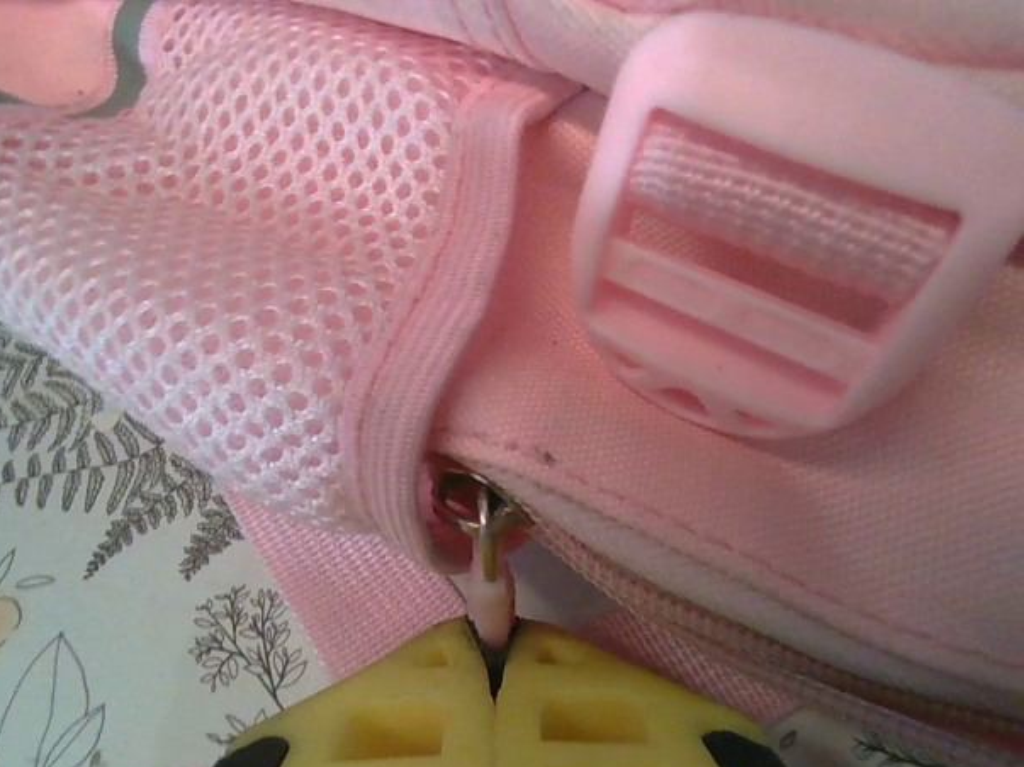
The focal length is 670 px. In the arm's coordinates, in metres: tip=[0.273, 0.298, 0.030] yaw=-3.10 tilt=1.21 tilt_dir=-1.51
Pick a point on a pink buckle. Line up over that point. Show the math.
Pink buckle: pixel (787, 255)
Spot straight below the gripper: (494, 659)
Error right in the picture ≈ 0.027 m
Error up in the picture ≈ 0.008 m
Picture right, in the arm's axes = (cos(yaw), sin(yaw)) = (cos(-3.10), sin(-3.10)) = (-0.999, -0.042)
Picture up, in the arm's axes = (-sin(yaw), cos(yaw)) = (0.042, -0.999)
Move = error right × picture right + error up × picture up = 0.027 × (-0.999, -0.042) + 0.008 × (0.042, -0.999) = (-0.027, -0.009) m
Goal = tip + move = (0.273, 0.298) + (-0.027, -0.009) = (0.246, 0.289) m
Length of the move = √((-0.027)² + (-0.009)²) = 0.028 m
Already lined up (within 0.02 m)? 0.028 ≥ 0.02, so no
